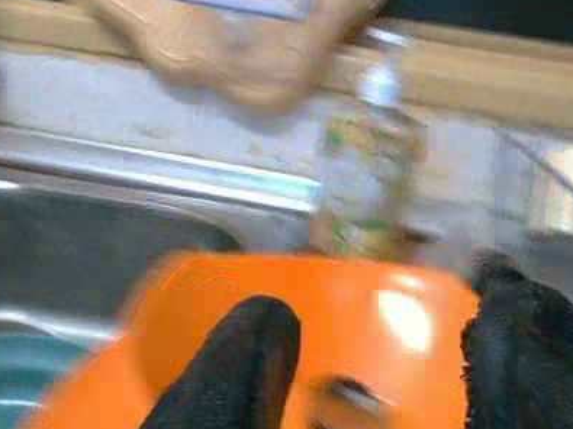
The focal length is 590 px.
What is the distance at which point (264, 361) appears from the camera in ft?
0.262

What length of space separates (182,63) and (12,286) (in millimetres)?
271

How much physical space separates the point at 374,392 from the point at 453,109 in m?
0.347

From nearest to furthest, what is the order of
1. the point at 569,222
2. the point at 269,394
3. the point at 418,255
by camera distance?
the point at 269,394, the point at 569,222, the point at 418,255

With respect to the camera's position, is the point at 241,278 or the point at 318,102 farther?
the point at 318,102

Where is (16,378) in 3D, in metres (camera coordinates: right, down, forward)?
(-0.201, 0.124, 0.443)

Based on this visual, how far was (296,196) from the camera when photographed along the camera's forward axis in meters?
0.575

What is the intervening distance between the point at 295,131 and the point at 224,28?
4.55 inches

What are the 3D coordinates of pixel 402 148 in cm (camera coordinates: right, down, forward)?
(8.9, -5.0, 44.3)

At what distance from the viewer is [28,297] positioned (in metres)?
0.580

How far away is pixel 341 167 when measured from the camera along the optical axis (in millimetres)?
463

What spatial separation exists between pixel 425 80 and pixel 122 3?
300mm

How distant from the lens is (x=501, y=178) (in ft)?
1.832

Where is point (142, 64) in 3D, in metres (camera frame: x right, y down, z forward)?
(-0.143, -0.150, 0.615)

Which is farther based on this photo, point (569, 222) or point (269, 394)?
point (569, 222)

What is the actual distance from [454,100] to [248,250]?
248 millimetres

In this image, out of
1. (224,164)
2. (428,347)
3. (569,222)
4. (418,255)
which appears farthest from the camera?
(224,164)

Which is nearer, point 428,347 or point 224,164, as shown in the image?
point 428,347

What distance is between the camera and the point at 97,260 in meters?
0.568

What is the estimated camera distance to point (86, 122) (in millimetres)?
642

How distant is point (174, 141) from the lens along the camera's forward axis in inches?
24.58

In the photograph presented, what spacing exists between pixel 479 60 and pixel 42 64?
1.453 feet

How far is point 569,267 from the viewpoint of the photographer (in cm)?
44.4
